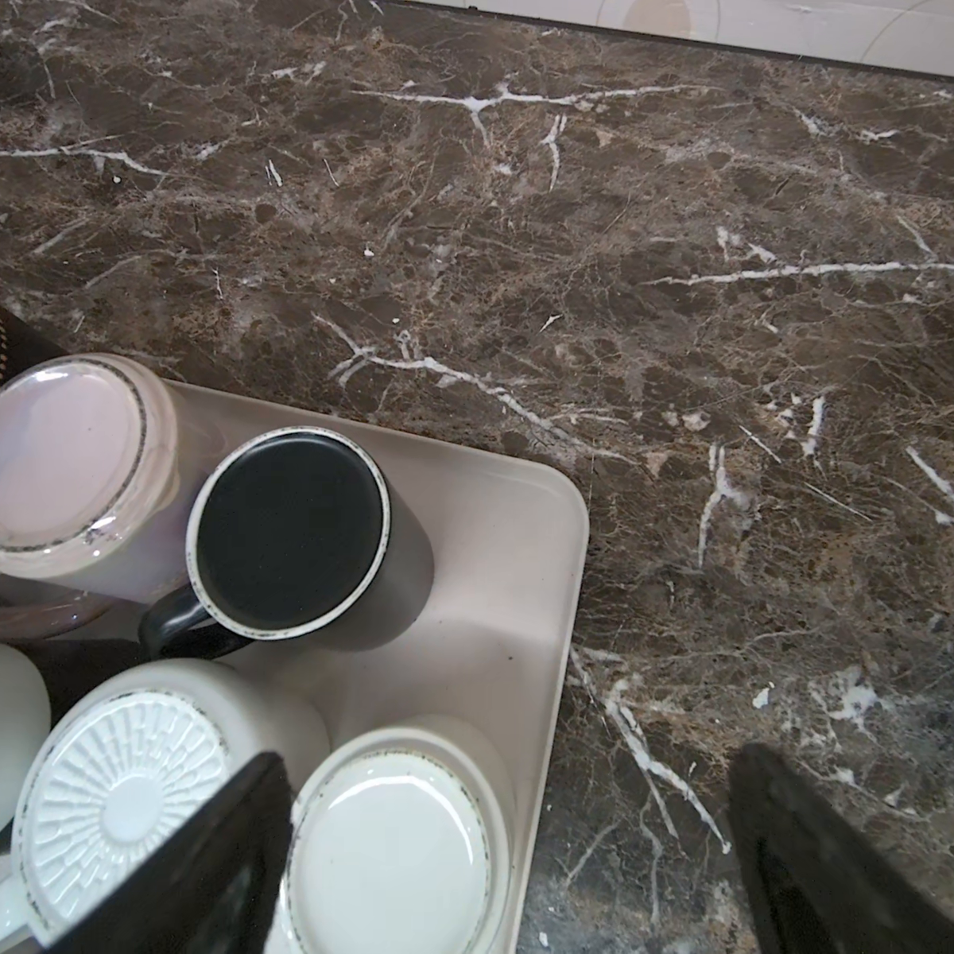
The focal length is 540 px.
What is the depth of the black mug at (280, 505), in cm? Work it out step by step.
True span ~ 7.8 cm
Edges: (277, 430), (288, 638)
Span in pixels = sqrt((288 - 277)**2 + (638 - 430)**2) = 208 px
Distance = focal length * true span / span in pixels = 540 * 7.8 / 208 = 20.2 cm
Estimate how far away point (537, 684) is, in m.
0.273
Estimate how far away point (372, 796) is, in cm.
18.8
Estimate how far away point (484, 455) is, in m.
0.303
